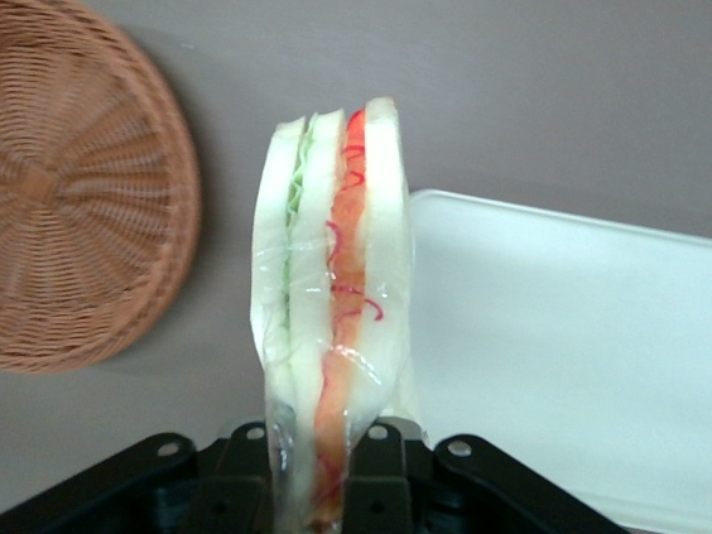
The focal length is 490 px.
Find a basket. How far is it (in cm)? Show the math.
Pixel: (80, 177)
Endpoints: (80, 4), (80, 366)
Size in the image = 366 − 4 = 362 px
True size ≈ 26.7 cm
Distance from the camera = focal length × true size / size in the image = 490 × 26.7 / 362 = 36.1 cm
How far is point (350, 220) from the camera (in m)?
0.150
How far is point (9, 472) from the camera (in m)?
0.464
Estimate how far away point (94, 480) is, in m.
0.099
